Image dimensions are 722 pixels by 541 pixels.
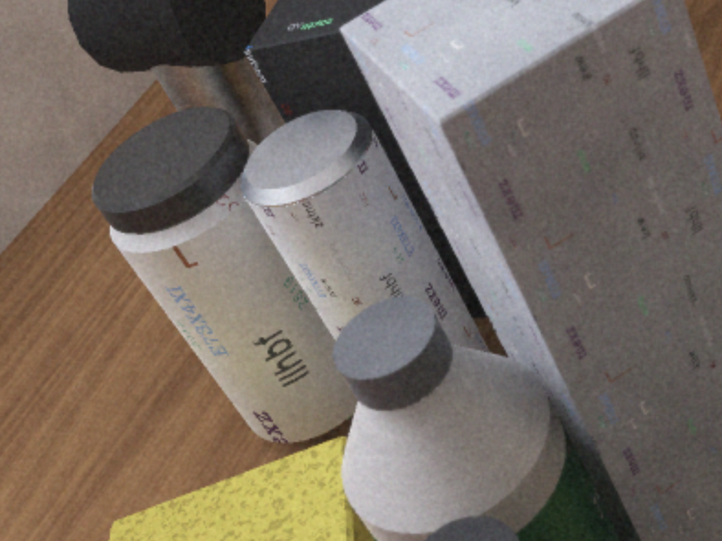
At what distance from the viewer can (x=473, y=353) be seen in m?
0.344

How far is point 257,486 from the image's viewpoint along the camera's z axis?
477mm

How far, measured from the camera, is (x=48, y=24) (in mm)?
803

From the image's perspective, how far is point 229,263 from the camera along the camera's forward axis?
46.4 cm

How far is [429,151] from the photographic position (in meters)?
0.302

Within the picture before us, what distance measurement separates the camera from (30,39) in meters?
0.792

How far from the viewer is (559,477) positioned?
339 mm

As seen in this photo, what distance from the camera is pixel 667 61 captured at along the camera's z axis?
0.280 metres

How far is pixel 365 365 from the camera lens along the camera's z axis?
32.0cm
